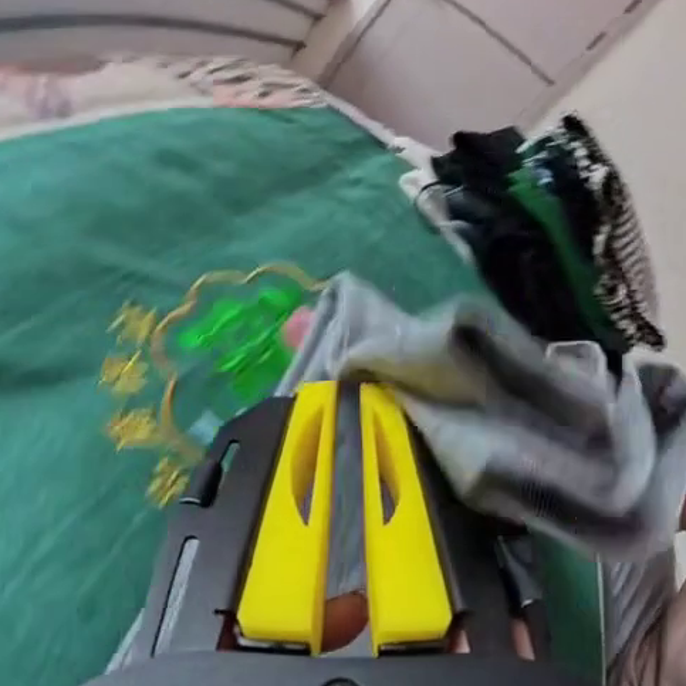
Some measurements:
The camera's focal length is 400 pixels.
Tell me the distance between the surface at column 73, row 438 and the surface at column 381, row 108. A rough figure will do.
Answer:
The distance is about 285 centimetres.
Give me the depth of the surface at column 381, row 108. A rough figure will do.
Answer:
Approximately 249 centimetres.
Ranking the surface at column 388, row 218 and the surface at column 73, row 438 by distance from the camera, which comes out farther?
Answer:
My answer is the surface at column 388, row 218.
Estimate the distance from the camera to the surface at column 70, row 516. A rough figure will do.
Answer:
That's 19 centimetres.
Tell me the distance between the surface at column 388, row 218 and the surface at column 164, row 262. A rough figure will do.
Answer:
Estimated: 48 centimetres.
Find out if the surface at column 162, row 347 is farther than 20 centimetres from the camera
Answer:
yes
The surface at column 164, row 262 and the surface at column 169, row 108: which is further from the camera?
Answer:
Probably the surface at column 169, row 108.
